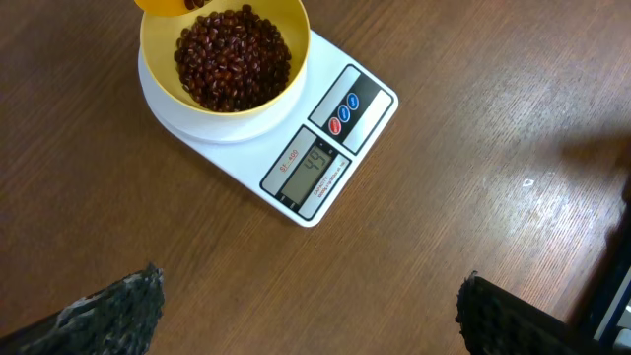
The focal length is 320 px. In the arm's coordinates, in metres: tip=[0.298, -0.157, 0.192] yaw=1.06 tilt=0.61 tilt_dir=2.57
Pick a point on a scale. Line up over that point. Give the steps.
Scale: pixel (290, 151)
Spot straight below the gripper: (306, 247)
Offset right in the picture: about -0.015 m
Offset up in the picture: about 0.084 m
Picture right, in the arm's axes = (cos(yaw), sin(yaw)) = (cos(1.06), sin(1.06)) = (0.489, 0.872)
Picture up, in the arm's axes = (-sin(yaw), cos(yaw)) = (-0.872, 0.489)
Move = offset right * picture right + offset up * picture up = -0.015 * (0.489, 0.872) + 0.084 * (-0.872, 0.489) = (-0.081, 0.028) m
Target = tip + move = (0.298, -0.157) + (-0.081, 0.028) = (0.217, -0.129) m
Distance to move = sqrt((-0.081)^2 + 0.028^2) = 0.086 m
Lined up before moving (within 0.02 m)? 0.086 >= 0.02, so no
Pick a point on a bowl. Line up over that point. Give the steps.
Bowl: pixel (161, 28)
Spot straight below the gripper: (306, 247)
Offset right in the picture: about -0.112 m
Offset up in the picture: about 0.165 m
Picture right, in the arm's axes = (cos(yaw), sin(yaw)) = (cos(1.06), sin(1.06)) = (0.489, 0.872)
Picture up, in the arm's axes = (-sin(yaw), cos(yaw)) = (-0.872, 0.489)
Move = offset right * picture right + offset up * picture up = -0.112 * (0.489, 0.872) + 0.165 * (-0.872, 0.489) = (-0.199, -0.017) m
Target = tip + move = (0.298, -0.157) + (-0.199, -0.017) = (0.099, -0.174) m
Distance to move = sqrt((-0.199)^2 + (-0.017)^2) = 0.200 m
Lined up before moving (within 0.02 m)? 0.200 >= 0.02, so no
